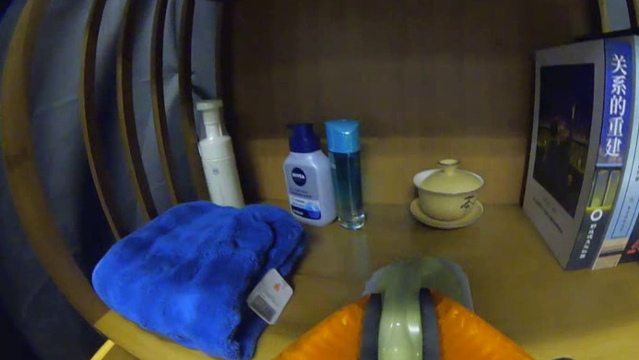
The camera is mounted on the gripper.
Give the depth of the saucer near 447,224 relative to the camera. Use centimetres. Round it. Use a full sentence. Relative to the camera, the saucer near 447,224 sits at a depth of 31cm.
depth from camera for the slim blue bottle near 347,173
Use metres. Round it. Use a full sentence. The slim blue bottle near 347,173 has a depth from the camera of 0.32m.
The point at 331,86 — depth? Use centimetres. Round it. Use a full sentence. The point at 331,86 sits 37cm from the camera.
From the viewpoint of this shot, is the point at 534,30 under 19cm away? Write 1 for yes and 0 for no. 0
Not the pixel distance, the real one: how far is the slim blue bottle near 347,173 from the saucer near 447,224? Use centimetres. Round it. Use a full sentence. The saucer near 447,224 lies at a distance from the slim blue bottle near 347,173 of about 13cm.
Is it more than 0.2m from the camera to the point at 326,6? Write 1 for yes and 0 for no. 1
